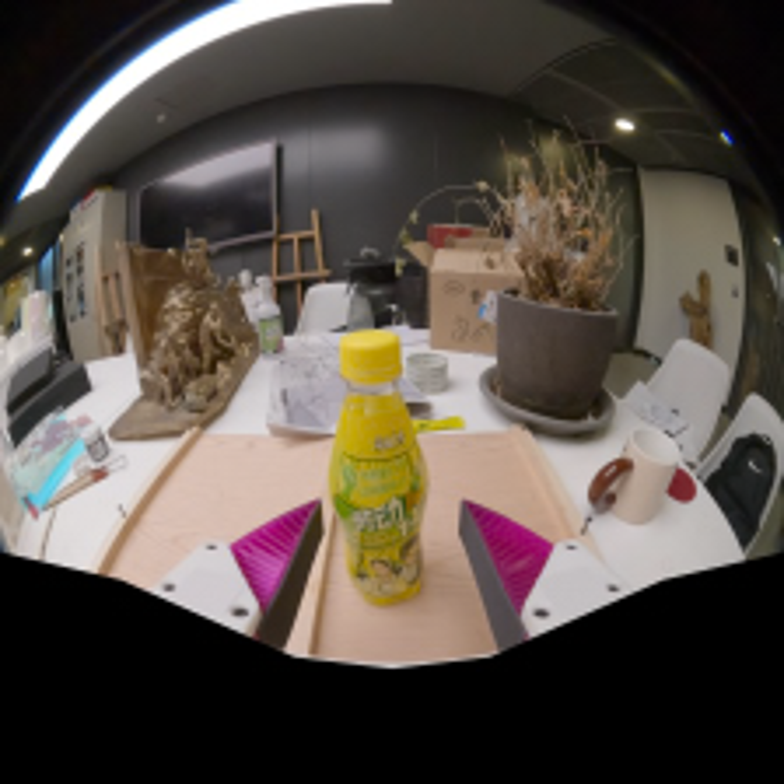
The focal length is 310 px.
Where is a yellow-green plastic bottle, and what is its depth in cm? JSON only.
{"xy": [376, 470], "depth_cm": 15.8}
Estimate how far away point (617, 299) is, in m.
2.785
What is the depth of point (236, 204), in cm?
189.5
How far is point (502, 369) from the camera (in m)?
0.504
